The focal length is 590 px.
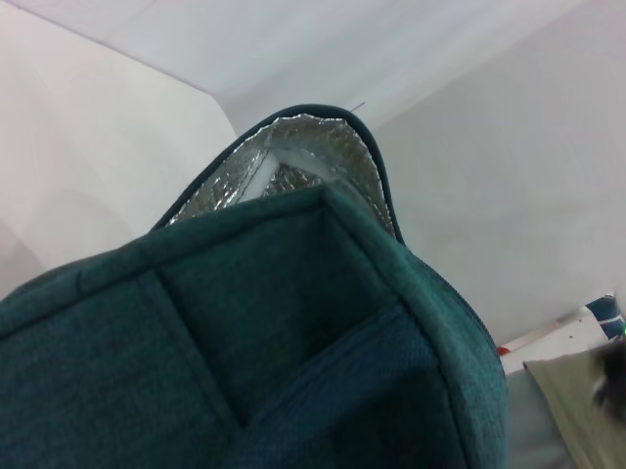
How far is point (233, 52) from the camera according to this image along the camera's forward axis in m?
0.70

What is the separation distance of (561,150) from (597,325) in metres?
0.46

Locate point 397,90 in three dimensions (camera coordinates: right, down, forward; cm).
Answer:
(19.2, -31.0, 125.9)

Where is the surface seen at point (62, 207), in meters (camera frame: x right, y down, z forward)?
(-0.154, -0.019, 0.378)

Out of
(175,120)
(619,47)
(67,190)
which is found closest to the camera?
(67,190)

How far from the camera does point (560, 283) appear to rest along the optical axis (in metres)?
1.54

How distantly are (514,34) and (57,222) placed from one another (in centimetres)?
123.2

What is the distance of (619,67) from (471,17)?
59.8 cm

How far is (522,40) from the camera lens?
1.44m

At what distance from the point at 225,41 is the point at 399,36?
0.38 meters

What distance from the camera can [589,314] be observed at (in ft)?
5.07

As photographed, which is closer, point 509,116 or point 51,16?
point 51,16

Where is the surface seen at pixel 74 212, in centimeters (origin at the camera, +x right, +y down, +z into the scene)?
(-15.0, -1.6, 38.8)

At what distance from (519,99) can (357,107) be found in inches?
19.04

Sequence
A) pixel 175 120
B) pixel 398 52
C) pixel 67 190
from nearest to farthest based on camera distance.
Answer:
pixel 67 190 < pixel 175 120 < pixel 398 52

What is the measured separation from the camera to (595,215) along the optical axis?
1489 mm

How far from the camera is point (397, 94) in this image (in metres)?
1.30

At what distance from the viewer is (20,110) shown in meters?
0.39

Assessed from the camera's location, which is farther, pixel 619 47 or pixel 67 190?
pixel 619 47

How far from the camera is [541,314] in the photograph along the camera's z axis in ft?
5.11

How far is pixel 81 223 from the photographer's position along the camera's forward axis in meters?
0.39

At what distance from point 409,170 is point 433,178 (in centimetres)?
6.5

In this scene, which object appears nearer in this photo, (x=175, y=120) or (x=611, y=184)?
(x=175, y=120)
